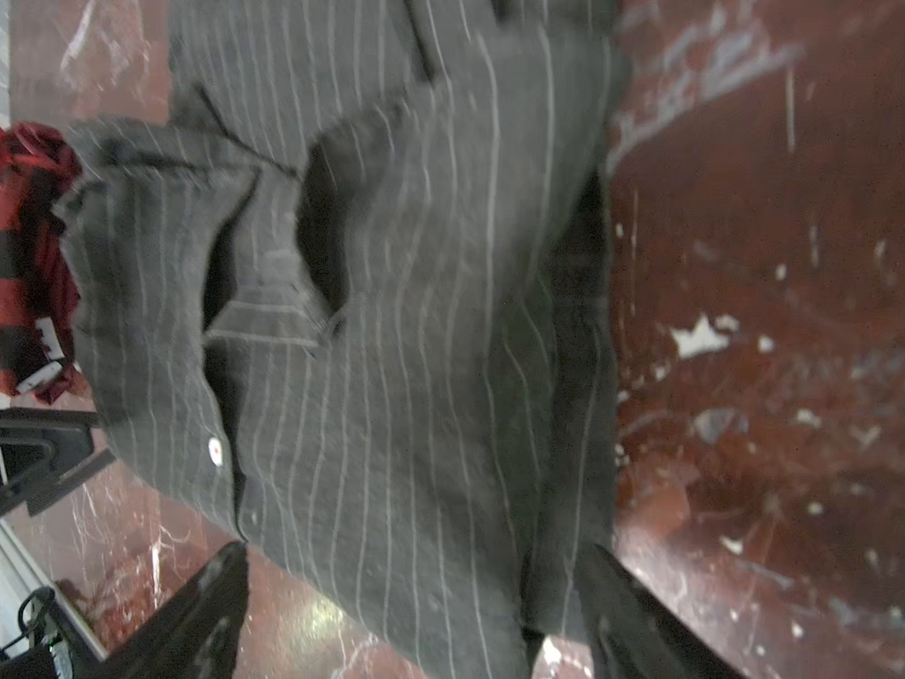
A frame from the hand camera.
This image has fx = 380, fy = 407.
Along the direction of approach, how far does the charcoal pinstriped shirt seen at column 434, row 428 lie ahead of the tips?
0.028 meters

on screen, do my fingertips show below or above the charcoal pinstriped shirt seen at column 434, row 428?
below

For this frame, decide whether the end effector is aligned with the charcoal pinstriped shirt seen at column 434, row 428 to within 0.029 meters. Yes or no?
yes

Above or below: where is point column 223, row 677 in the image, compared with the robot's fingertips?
below

